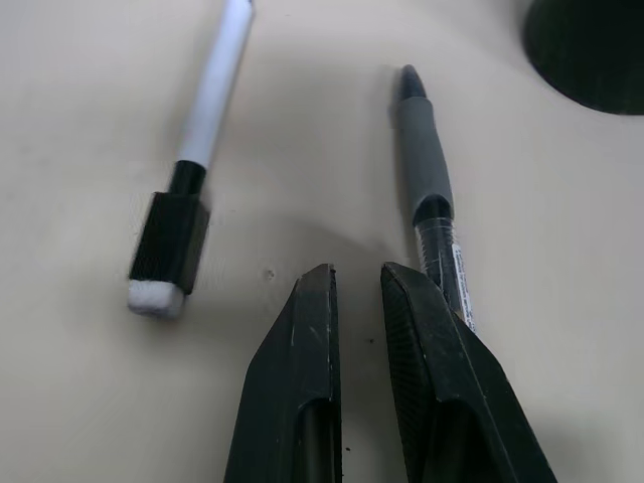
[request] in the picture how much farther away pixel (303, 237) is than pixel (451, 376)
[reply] 4.7 centimetres
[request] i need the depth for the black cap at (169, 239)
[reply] 9.7 centimetres
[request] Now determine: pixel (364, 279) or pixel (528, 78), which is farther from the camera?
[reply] Pixel (528, 78)
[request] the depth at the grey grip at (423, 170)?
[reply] 10.7 centimetres
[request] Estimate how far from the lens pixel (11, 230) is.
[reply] 10.7 centimetres
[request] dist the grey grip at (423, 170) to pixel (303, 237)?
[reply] 3.7 centimetres
